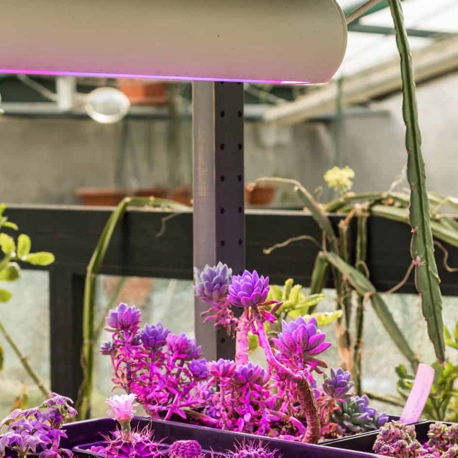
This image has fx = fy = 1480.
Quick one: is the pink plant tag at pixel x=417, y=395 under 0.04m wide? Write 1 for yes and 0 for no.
1
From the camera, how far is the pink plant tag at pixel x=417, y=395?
1.3m.
